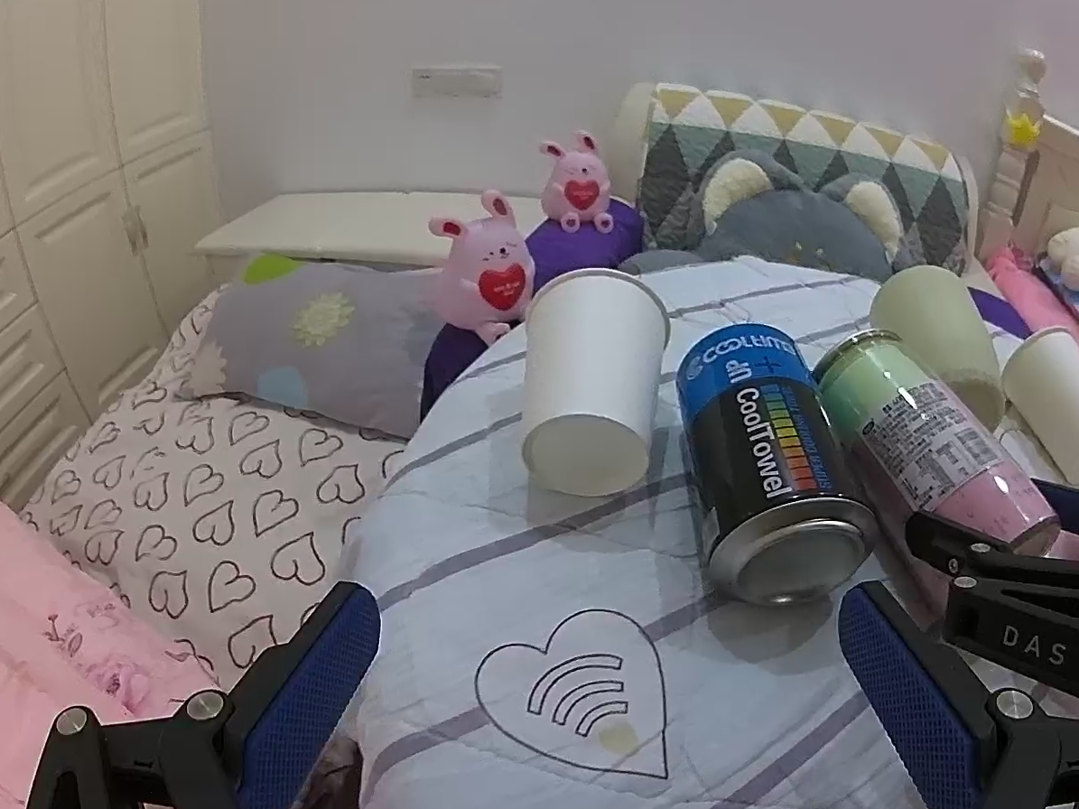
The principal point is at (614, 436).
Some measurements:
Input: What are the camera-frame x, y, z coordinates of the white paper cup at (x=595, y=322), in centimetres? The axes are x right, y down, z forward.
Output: (-0.4, -4.5, 24.0)
